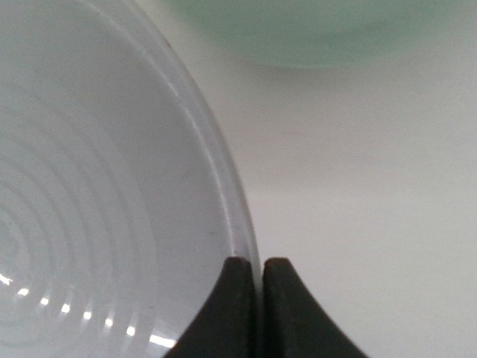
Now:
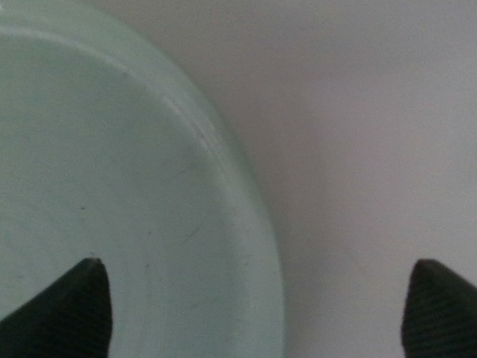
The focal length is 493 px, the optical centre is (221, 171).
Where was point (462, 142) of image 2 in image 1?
out of view
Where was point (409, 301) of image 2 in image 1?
on the gripper
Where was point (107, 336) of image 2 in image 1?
on the gripper
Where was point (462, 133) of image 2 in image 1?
out of view
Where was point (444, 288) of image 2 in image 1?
on the gripper
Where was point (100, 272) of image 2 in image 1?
on the gripper
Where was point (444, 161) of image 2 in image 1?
out of view
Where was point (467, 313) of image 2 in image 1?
on the gripper
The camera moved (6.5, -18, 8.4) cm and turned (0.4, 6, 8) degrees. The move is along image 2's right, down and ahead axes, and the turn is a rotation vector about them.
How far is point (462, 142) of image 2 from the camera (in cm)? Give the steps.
Match in image 1: out of view, so can't triangulate
Depth ≈ 16.3 cm
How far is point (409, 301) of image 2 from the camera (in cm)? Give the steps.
Match in image 1: it moves with the camera, so can't triangulate
Depth ≈ 11.5 cm
